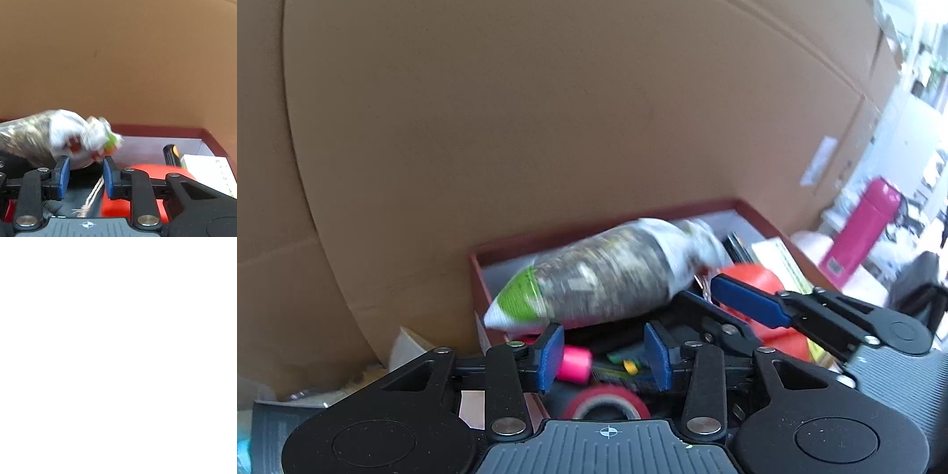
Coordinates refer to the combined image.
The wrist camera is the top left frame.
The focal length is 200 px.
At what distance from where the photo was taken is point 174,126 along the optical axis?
27.6cm

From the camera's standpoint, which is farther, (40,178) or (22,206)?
(40,178)

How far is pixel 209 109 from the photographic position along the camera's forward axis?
0.914ft

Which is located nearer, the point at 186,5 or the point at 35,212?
the point at 35,212

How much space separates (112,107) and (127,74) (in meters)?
0.044

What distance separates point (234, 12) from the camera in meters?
0.228

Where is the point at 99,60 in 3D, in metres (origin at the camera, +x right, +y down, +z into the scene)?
(-0.020, -0.065, 0.229)

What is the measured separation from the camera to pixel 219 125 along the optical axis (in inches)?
11.58

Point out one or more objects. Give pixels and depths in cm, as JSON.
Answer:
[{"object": "white printed card", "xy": [214, 175], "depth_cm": 17.7}]

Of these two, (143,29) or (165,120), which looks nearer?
(143,29)

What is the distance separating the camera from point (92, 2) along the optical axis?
0.658 ft

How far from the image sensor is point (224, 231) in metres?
0.053

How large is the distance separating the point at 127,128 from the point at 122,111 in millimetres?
22

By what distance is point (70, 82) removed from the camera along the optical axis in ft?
0.767

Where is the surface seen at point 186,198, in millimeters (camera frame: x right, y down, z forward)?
(27, 30, 74)

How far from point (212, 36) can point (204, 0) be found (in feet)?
0.155

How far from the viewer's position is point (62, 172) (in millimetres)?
103

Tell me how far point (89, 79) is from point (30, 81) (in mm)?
68
